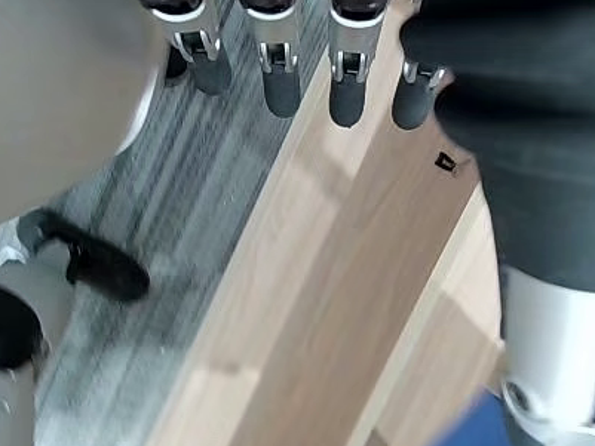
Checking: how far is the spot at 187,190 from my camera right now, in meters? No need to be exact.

That's 0.71 meters.

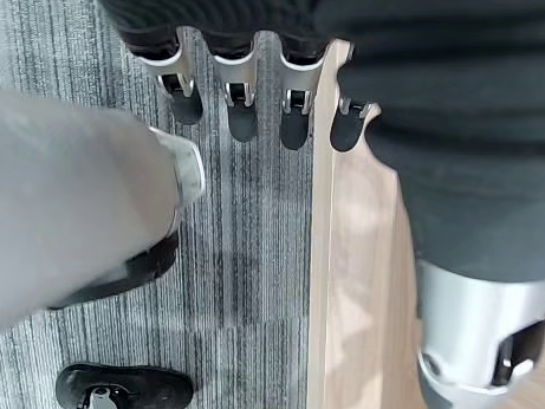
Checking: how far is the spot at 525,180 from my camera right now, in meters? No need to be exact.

That's 0.05 meters.

